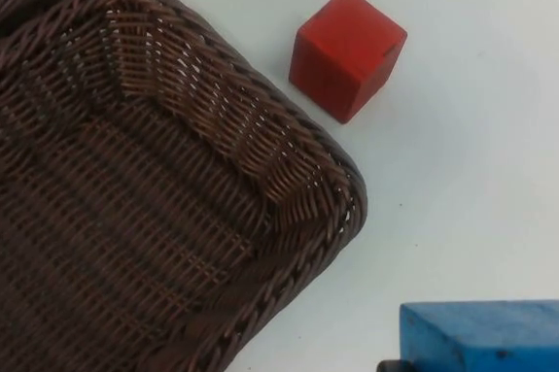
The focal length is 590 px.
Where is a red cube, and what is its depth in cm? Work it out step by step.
Position in the image: (349, 45)
Opposite edges: (306, 23), (382, 84)
Size in pixels = √((382 - 306)² + (84 - 23)²) = 97 px
Actual size ≈ 6.3 cm
Distance = focal length × actual size / size in pixels = 590 × 6.3 / 97 = 38.3 cm
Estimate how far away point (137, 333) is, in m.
0.310
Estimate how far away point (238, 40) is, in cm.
40.2
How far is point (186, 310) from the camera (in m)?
0.317
